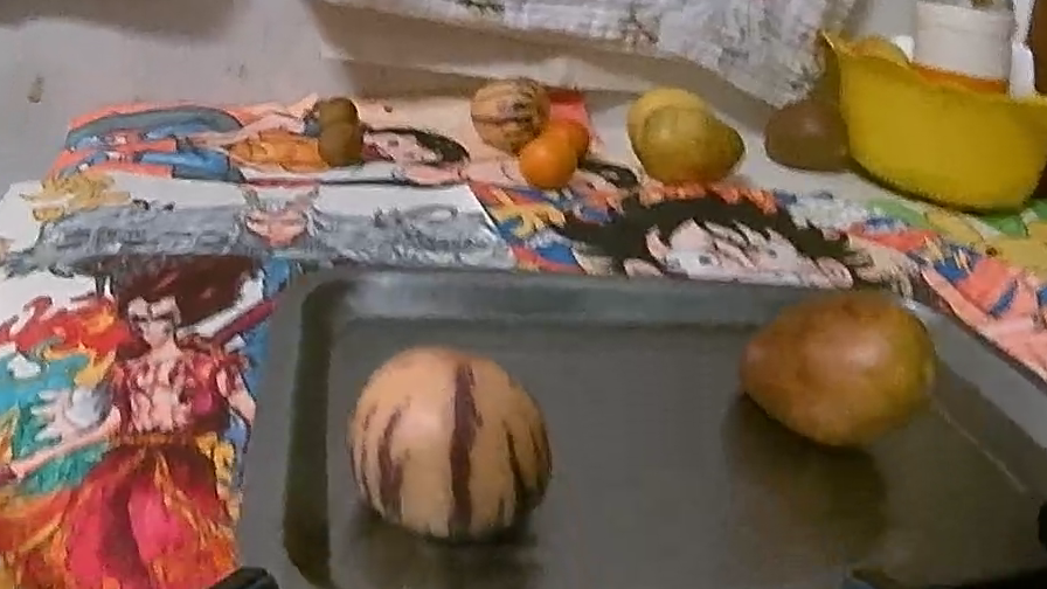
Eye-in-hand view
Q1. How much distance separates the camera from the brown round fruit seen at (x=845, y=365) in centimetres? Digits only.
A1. 26.4

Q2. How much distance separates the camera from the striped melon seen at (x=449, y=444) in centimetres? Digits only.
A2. 20.5

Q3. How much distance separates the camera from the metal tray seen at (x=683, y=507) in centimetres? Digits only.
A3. 25.6

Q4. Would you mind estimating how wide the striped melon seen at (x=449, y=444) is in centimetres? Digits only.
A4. 5.2

